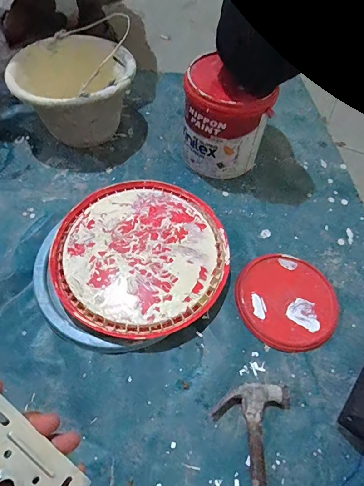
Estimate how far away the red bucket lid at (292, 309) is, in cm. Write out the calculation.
Edges: (235, 303), (338, 303)
True span ≈ 18.4 cm
Span in pixels = 338 - 235 = 103 px
Focal length ≈ 330 px
Depth = focal length × true span / span in pixels = 330 × 18.4 / 103 = 59.0 cm
